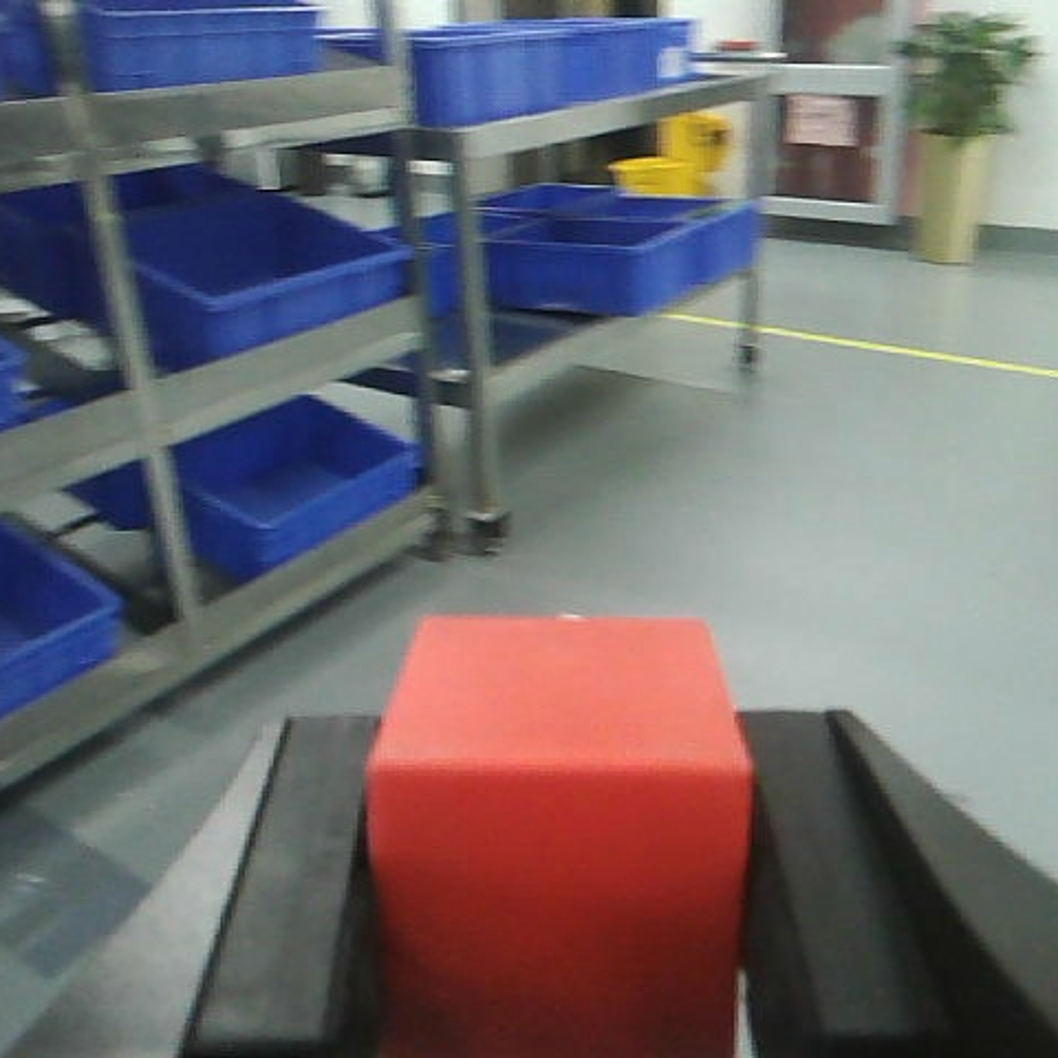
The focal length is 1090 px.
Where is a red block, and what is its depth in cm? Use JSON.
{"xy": [563, 765], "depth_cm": 8.8}
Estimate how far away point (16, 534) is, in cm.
176.7
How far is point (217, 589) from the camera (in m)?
1.976
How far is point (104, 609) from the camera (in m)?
1.629
